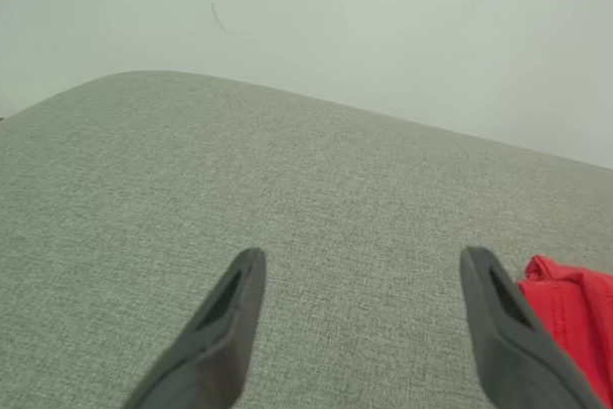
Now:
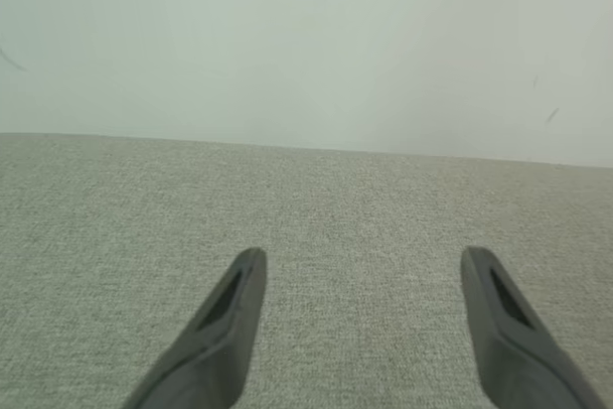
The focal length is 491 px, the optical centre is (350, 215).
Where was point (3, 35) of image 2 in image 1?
[220, 5]
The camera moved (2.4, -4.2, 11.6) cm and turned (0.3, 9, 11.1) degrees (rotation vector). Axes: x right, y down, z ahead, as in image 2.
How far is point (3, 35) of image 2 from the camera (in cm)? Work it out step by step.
In image 1: (220, 5)
Lens distortion: too large to triangulate
Estimated depth ≈ 43.7 cm
